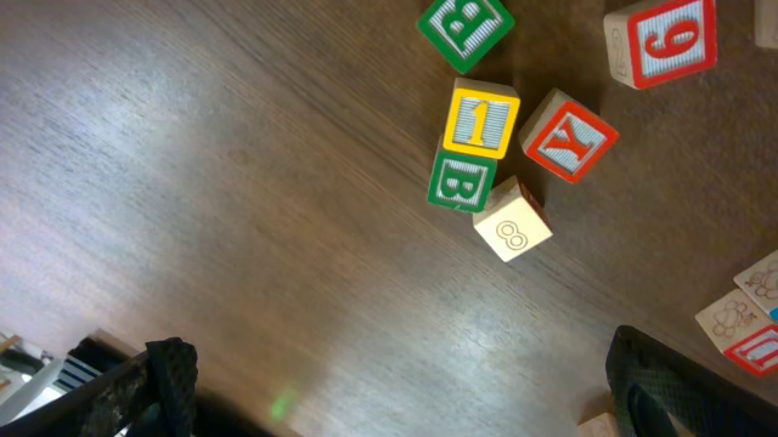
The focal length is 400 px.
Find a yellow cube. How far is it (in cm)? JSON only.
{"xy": [484, 102], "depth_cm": 17.9}
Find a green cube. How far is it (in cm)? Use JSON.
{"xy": [463, 171], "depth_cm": 19.6}
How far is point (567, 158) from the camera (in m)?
0.18
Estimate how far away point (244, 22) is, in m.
0.21
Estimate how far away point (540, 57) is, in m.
0.19
